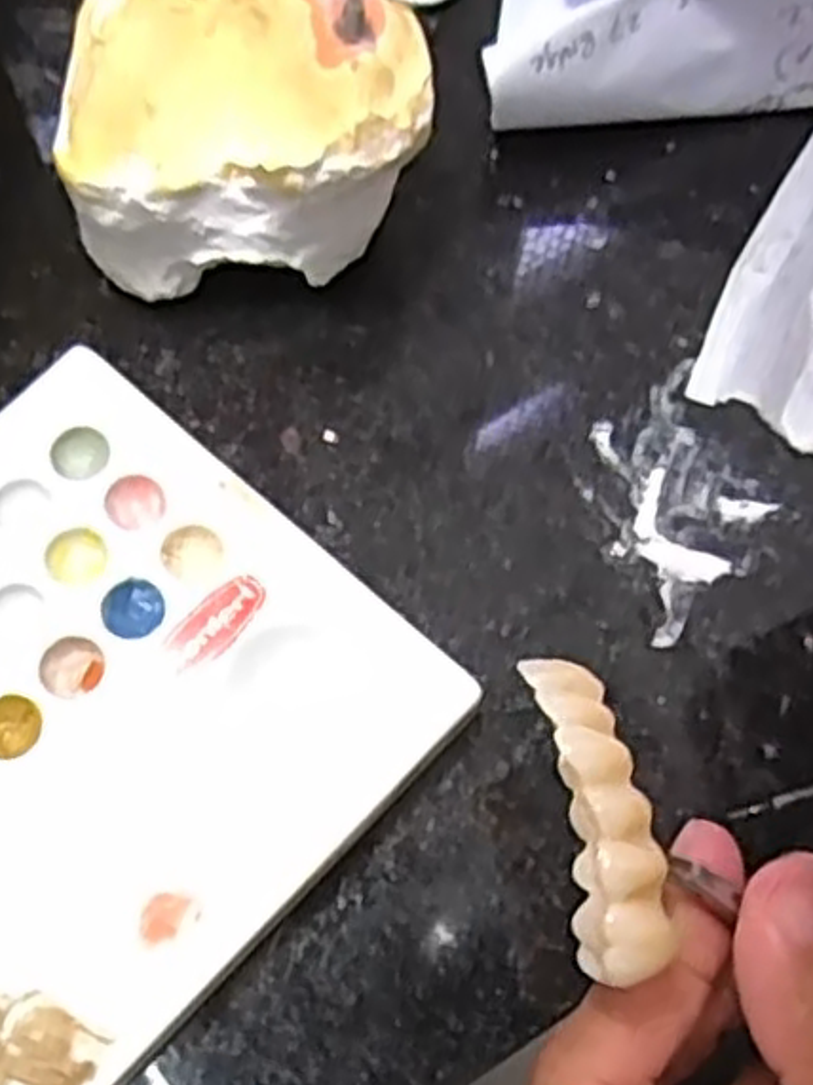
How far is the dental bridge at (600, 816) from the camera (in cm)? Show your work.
Endpoints: (570, 662), (635, 987)
True span ≈ 4.4 cm
Span in the image = √((635 - 570)² + (987 - 662)²) = 331 px
Focal length ≈ 1170 px
Depth = focal length × true span / span in the image = 1170 × 4.4 / 331 = 15.6 cm
